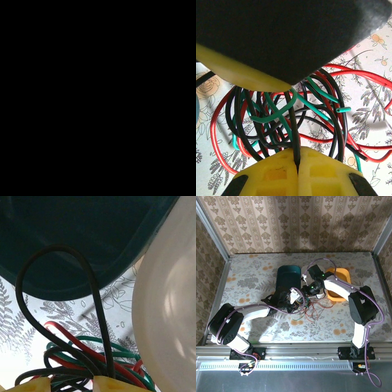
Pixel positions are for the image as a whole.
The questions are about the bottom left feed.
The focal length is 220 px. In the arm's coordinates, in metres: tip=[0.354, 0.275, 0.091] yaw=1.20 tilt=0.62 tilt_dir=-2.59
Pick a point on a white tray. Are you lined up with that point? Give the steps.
White tray: at (189, 310)
Spot straight below the gripper: (120, 345)
Offset right in the image ≈ 0.043 m
Offset up in the image ≈ 0.027 m
Image right, in the arm's axes = (cos(yaw), sin(yaw)) = (cos(1.20), sin(1.20)) = (0.362, 0.932)
Image up, in the arm's axes = (-sin(yaw), cos(yaw)) = (-0.932, 0.362)
Move = offset right × image right + offset up × image up = 0.043 × (0.362, 0.932) + 0.027 × (-0.932, 0.362) = (-0.010, 0.050) m
Target = tip + move = (0.354, 0.275) + (-0.010, 0.050) = (0.344, 0.325) m
Distance to move = √((-0.010)² + 0.050²) = 0.051 m
Lined up (within 0.02 m)? 0.051 ≥ 0.02, so no
